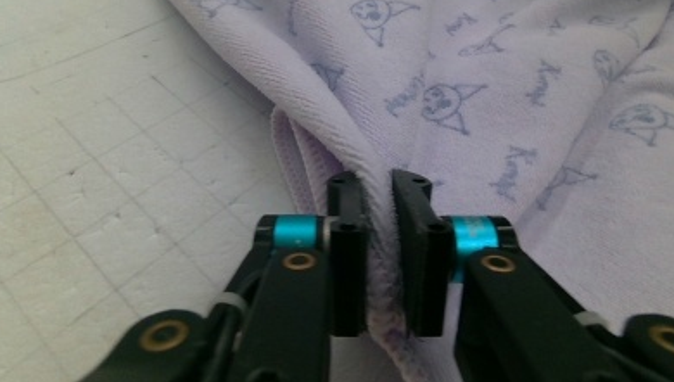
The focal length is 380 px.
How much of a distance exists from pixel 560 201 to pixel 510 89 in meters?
0.052

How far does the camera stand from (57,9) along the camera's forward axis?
17.4cm

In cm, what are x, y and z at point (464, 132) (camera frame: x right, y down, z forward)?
(4.8, -2.2, 14.1)

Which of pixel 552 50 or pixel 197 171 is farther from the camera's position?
pixel 552 50

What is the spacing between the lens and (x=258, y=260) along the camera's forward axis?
0.254 ft

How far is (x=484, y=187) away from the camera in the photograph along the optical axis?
0.123 metres

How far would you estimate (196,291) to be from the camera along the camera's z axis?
110 mm

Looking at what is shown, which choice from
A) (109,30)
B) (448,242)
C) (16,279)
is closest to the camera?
(448,242)

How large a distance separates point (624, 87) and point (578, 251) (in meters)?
0.110

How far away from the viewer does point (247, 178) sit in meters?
0.134

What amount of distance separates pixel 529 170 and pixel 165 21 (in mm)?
176

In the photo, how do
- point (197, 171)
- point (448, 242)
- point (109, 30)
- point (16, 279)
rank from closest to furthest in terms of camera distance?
point (448, 242)
point (16, 279)
point (197, 171)
point (109, 30)

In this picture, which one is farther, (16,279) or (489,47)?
(489,47)

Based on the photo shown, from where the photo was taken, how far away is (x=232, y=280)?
2.82 inches

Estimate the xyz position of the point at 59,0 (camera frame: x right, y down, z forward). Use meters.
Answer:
(-0.135, -0.092, 0.179)

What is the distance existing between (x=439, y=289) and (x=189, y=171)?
96 mm

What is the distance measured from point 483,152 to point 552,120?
38 millimetres

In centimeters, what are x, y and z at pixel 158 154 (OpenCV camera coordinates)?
(-6.5, -1.3, 13.5)

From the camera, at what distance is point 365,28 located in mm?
147

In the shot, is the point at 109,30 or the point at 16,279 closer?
the point at 16,279

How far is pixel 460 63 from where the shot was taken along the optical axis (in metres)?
0.166

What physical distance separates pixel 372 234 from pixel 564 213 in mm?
81

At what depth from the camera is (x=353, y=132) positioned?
0.341 feet
